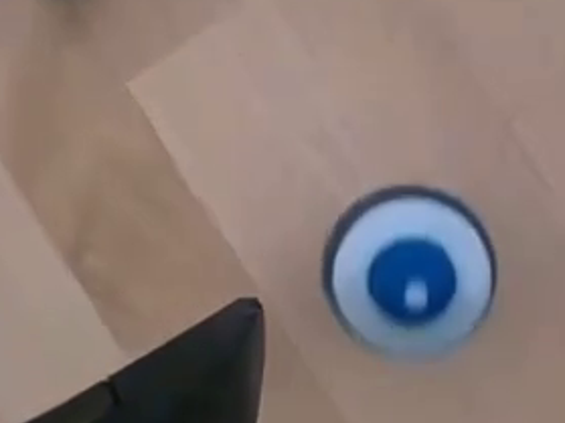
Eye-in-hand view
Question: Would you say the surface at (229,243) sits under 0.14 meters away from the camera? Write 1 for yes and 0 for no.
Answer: 0

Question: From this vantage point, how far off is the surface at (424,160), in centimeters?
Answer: 20.1 centimeters.

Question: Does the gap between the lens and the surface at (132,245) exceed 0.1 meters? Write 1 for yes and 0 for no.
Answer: 1

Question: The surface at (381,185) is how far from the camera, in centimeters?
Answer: 20.3 centimeters.

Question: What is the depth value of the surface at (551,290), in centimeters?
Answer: 19.3 centimeters.

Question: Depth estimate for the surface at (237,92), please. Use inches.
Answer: 8.3 inches.

